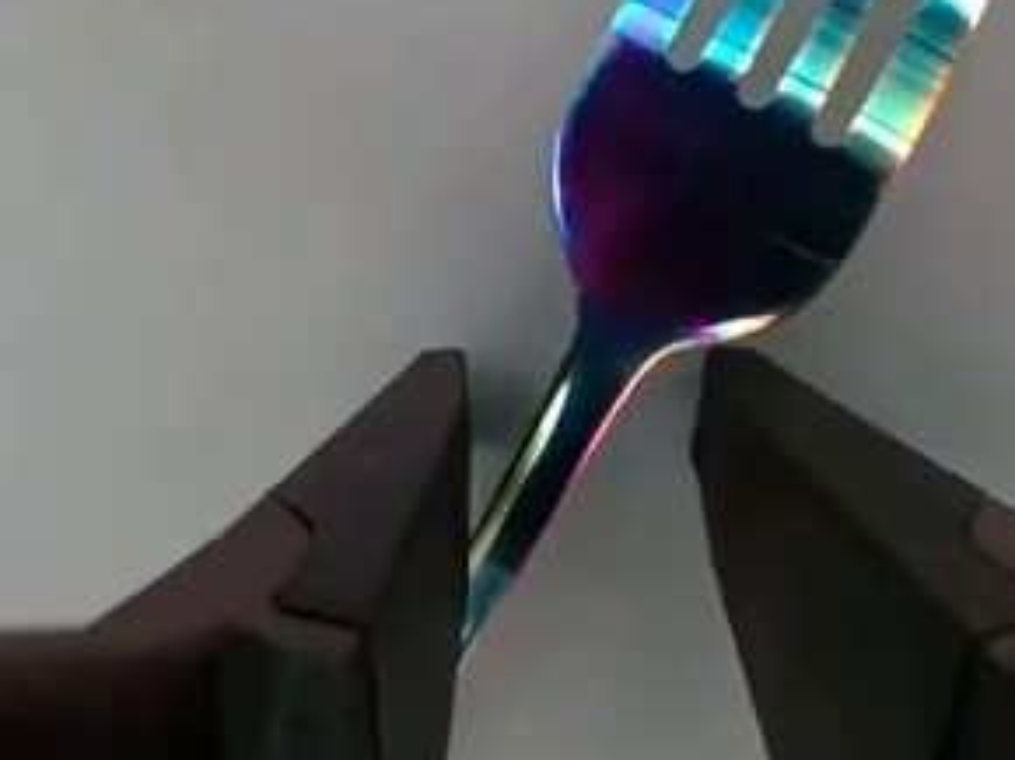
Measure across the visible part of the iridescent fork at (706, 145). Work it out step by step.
True span ≈ 2.7 cm
Edge pixels: (590, 74), (856, 237)
Span in pixels = √((856 - 590)² + (237 - 74)²) = 312 px
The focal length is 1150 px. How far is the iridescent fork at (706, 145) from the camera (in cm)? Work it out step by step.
Depth = focal length · true span / span in pixels = 1150 · 2.7 / 312 = 10.0 cm
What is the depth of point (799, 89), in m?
0.099
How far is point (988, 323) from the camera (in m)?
0.105
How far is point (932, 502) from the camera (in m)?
0.073
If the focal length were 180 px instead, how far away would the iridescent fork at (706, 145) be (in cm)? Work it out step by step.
Depth = focal length · true span / span in pixels = 180 · 2.7 / 312 = 1.6 cm
